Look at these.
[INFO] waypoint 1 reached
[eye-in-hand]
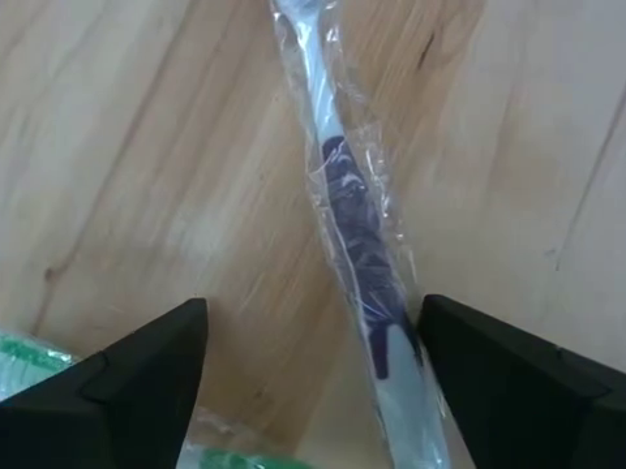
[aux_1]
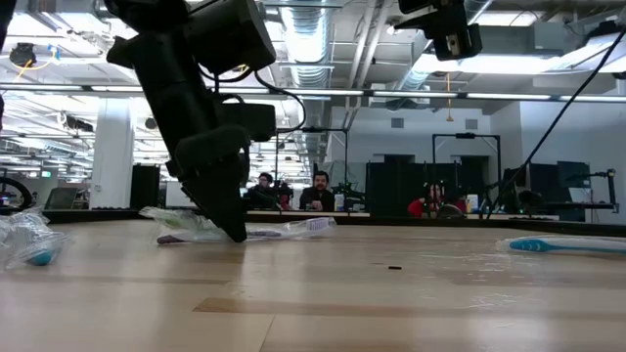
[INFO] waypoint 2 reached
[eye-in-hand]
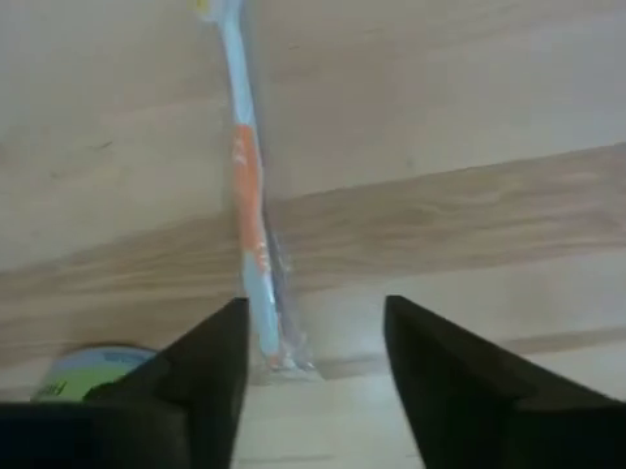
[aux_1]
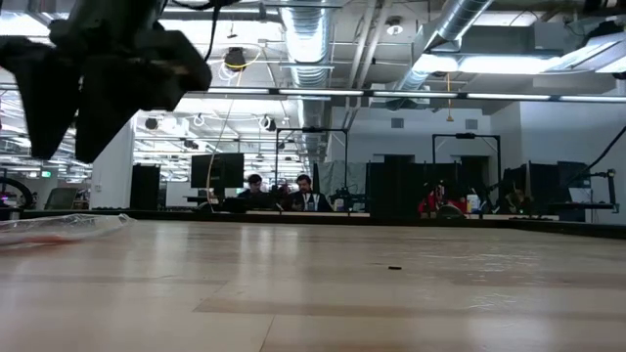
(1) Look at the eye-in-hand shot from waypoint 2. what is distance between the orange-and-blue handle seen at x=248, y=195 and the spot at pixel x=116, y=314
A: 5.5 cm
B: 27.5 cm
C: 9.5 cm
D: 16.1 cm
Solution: C: 9.5 cm
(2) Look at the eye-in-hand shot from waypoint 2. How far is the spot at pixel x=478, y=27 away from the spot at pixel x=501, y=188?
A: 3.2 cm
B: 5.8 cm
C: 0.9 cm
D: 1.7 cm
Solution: B: 5.8 cm
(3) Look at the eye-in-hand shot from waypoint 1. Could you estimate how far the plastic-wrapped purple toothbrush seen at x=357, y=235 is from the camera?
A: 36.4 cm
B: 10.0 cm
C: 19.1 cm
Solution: B: 10.0 cm
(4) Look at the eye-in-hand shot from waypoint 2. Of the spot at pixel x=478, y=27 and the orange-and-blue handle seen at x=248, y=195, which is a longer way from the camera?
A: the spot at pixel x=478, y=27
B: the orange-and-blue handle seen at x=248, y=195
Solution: B: the orange-and-blue handle seen at x=248, y=195
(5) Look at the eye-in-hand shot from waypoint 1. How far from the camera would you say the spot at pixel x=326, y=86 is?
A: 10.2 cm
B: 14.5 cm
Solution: A: 10.2 cm
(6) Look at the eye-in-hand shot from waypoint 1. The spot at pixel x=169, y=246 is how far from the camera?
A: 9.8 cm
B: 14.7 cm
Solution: A: 9.8 cm
